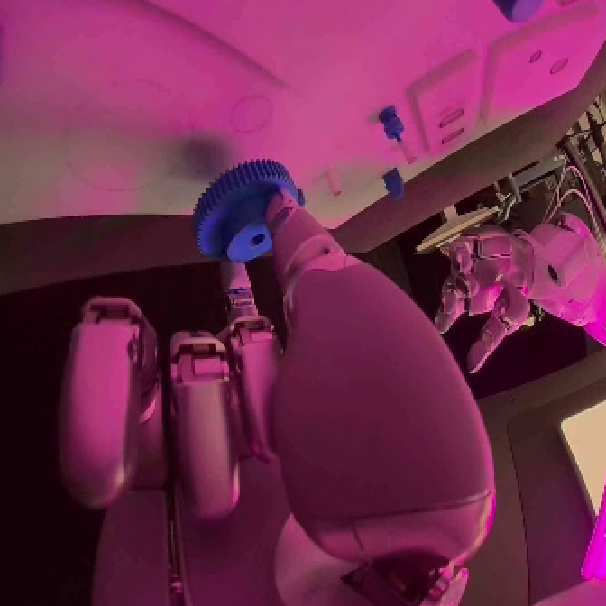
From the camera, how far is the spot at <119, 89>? Roughly 6.4 cm from the viewpoint.
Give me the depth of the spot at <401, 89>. Looks like 13.0 cm.
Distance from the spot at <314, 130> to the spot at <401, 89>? About 6.3 cm, straight-line.
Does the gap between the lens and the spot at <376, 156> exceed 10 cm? Yes
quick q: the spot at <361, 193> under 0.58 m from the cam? Yes
